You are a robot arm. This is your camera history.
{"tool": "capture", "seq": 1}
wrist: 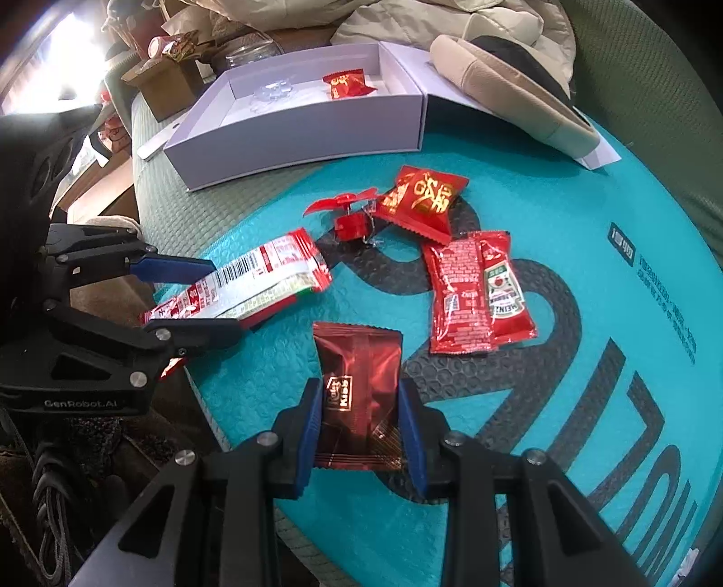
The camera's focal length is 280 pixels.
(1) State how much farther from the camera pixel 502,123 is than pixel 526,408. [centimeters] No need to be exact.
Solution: About 10 cm
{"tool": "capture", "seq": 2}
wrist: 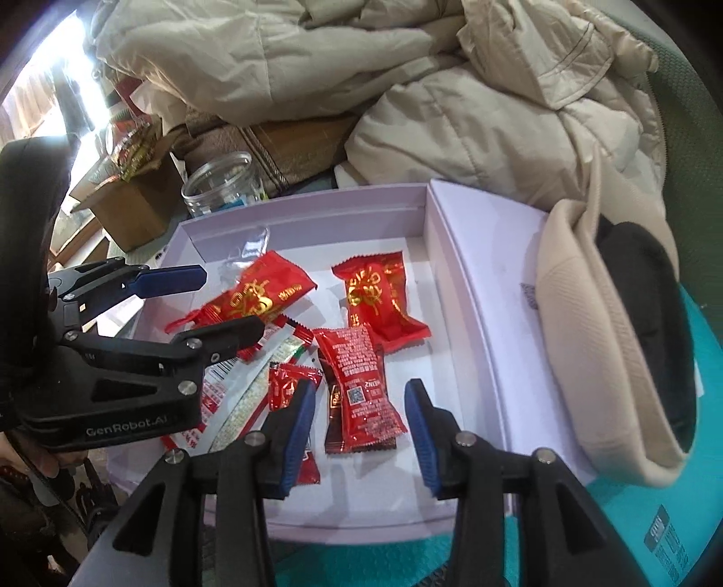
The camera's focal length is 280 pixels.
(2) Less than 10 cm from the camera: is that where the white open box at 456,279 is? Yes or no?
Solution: No
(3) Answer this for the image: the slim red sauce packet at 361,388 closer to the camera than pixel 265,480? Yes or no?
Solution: No
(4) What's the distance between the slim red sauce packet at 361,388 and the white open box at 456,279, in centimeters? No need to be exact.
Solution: About 9 cm
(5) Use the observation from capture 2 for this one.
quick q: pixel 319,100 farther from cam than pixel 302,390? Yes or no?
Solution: Yes
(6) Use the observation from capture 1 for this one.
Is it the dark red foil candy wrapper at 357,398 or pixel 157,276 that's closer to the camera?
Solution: The dark red foil candy wrapper at 357,398
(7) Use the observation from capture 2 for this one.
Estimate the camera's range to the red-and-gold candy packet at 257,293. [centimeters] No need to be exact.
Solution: About 17 cm
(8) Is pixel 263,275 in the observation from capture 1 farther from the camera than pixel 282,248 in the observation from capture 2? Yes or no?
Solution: No
